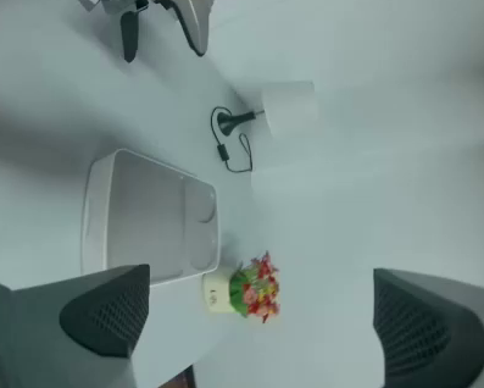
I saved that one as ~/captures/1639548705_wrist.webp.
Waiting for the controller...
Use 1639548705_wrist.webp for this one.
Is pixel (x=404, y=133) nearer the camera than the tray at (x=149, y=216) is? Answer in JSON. {"result": false}
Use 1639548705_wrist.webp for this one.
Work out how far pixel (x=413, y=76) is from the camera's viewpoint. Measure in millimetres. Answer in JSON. {"result_mm": 607}
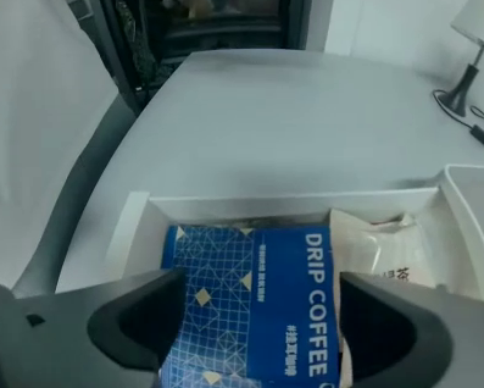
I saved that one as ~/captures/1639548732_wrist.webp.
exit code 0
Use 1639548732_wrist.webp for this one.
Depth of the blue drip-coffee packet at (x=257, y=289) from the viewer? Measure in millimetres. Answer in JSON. {"result_mm": 105}
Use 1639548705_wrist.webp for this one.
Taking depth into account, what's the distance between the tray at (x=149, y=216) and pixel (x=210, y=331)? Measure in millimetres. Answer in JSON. {"result_mm": 405}
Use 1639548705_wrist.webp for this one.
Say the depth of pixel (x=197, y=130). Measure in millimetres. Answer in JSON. {"result_mm": 547}
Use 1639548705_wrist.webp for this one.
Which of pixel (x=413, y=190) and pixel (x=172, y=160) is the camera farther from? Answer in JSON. {"result": "pixel (x=413, y=190)"}
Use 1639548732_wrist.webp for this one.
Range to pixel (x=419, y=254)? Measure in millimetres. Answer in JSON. {"result_mm": 95}
